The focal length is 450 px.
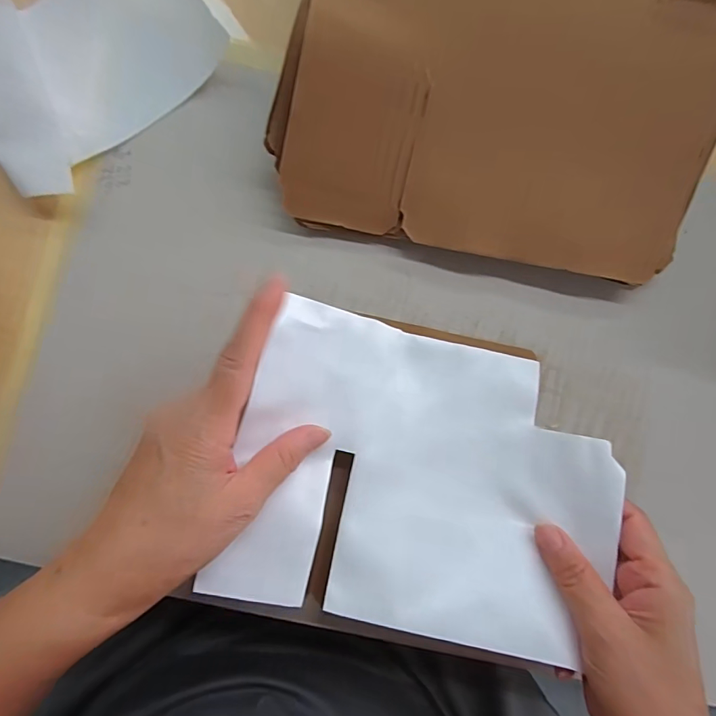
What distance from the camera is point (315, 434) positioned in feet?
0.868

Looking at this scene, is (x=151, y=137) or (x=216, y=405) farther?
(x=151, y=137)

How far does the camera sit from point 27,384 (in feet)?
0.951

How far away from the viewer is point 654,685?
0.217 meters

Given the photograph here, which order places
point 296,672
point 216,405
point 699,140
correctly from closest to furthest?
point 216,405, point 699,140, point 296,672

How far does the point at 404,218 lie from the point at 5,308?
266 mm

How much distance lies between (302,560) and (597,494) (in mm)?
182

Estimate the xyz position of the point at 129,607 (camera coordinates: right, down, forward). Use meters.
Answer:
(-0.106, 0.116, 0.207)

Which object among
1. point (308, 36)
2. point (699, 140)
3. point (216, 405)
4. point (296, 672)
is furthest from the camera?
point (296, 672)

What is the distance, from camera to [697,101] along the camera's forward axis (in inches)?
10.50

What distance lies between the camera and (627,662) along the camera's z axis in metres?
0.223

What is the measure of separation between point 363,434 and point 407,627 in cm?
11.3

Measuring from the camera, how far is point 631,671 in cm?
22.1

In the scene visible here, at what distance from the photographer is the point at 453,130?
27.7 cm

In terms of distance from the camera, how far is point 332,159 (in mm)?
278

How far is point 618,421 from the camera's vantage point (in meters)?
0.312

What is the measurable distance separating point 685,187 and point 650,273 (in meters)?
0.058

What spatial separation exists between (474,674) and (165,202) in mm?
464

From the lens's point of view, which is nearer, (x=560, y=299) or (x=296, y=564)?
(x=296, y=564)

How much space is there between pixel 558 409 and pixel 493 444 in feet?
0.189

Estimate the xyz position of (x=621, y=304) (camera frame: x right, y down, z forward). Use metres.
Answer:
(0.187, -0.038, 0.316)

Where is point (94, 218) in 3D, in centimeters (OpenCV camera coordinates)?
(-17.6, -9.3, 29.7)

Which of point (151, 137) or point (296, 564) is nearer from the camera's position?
point (296, 564)
